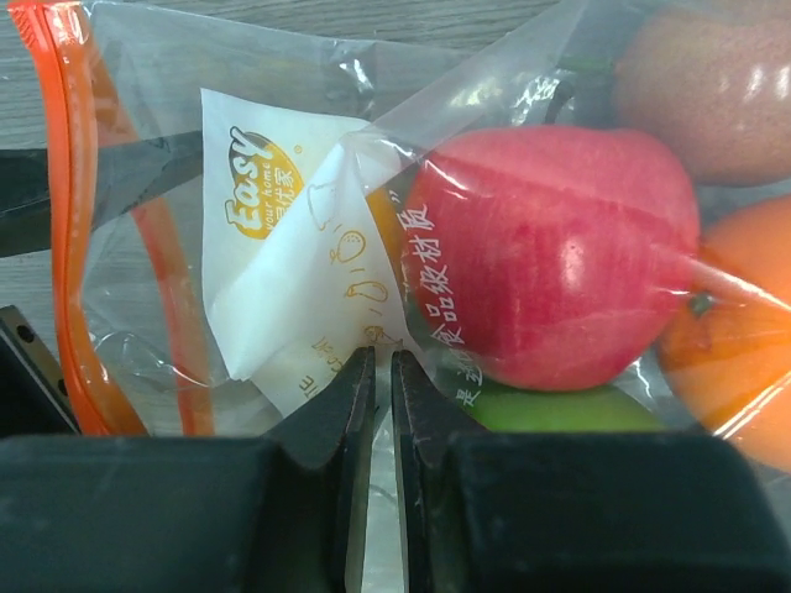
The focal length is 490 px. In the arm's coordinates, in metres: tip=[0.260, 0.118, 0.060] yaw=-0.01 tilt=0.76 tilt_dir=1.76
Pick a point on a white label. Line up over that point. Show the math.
White label: pixel (284, 247)
Where the gripper would land: (381, 360)
Offset right in the picture ≈ -0.019 m
Offset up in the picture ≈ 0.036 m
Picture right, in the arm's axes = (cos(yaw), sin(yaw)) = (cos(-0.01), sin(-0.01)) = (1.000, -0.010)
Picture up, in the arm's axes = (-sin(yaw), cos(yaw)) = (0.010, 1.000)
Move = offset right × picture right + offset up × picture up = -0.019 × (1.000, -0.010) + 0.036 × (0.010, 1.000) = (-0.019, 0.036) m
New position = tip + move = (0.260, 0.118) + (-0.019, 0.036) = (0.241, 0.154) m
Distance to move = √((-0.019)² + 0.036²) = 0.041 m
Lined up to begin with (within 0.02 m)? 0.041 ≥ 0.02, so no
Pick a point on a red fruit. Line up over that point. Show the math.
Red fruit: pixel (556, 272)
Where the gripper would land: (381, 360)
Offset right in the picture ≈ 0.047 m
Offset up in the picture ≈ 0.029 m
Picture right, in the arm's axes = (cos(yaw), sin(yaw)) = (cos(-0.01), sin(-0.01)) = (1.000, -0.010)
Picture up, in the arm's axes = (-sin(yaw), cos(yaw)) = (0.010, 1.000)
Move = offset right × picture right + offset up × picture up = 0.047 × (1.000, -0.010) + 0.029 × (0.010, 1.000) = (0.047, 0.029) m
New position = tip + move = (0.260, 0.118) + (0.047, 0.029) = (0.307, 0.147) m
Distance to move = √(0.047² + 0.029²) = 0.055 m
Lined up to begin with (within 0.02 m)? 0.055 ≥ 0.02, so no
